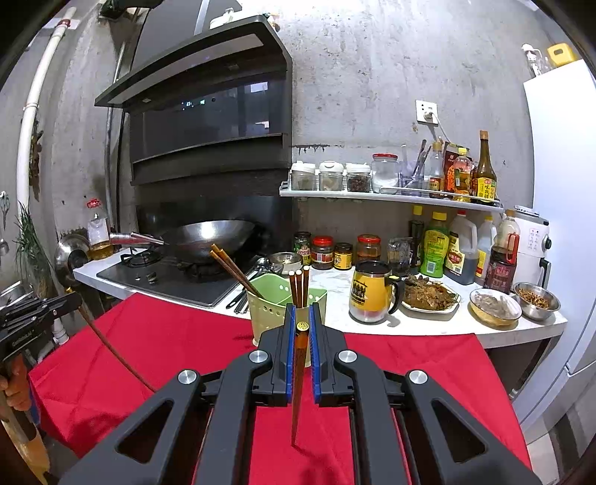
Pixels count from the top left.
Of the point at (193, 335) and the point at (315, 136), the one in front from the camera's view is the point at (193, 335).
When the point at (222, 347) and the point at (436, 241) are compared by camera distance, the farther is the point at (436, 241).
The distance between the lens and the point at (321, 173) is 0.728 metres.
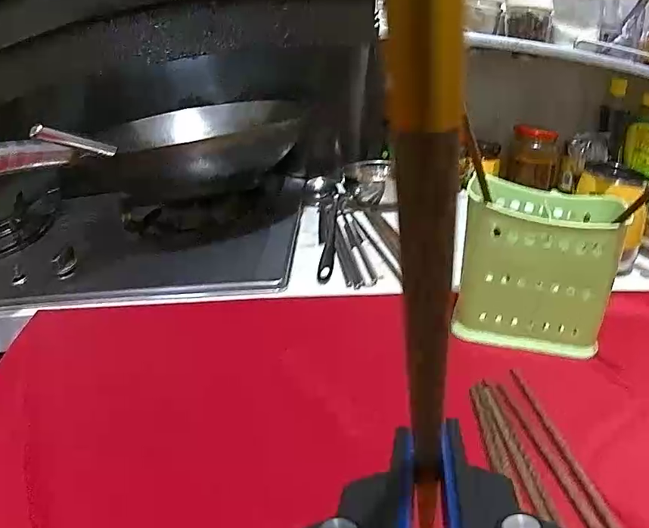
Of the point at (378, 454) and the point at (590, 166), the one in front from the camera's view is the point at (378, 454).
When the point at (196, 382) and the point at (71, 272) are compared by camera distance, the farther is the point at (71, 272).
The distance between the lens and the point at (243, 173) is 0.595 metres.
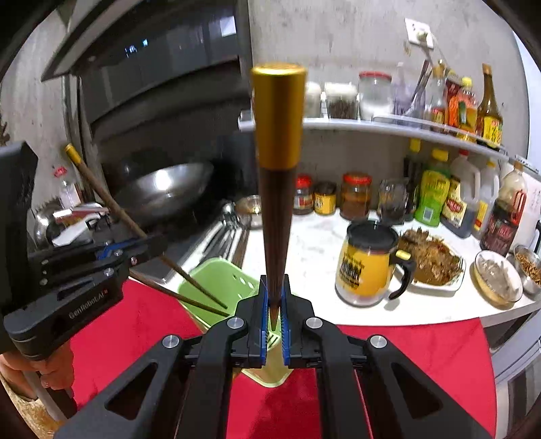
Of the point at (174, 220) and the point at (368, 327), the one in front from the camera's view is the point at (368, 327).
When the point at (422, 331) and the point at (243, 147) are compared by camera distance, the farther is the point at (243, 147).
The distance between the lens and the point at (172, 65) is 0.450 metres.
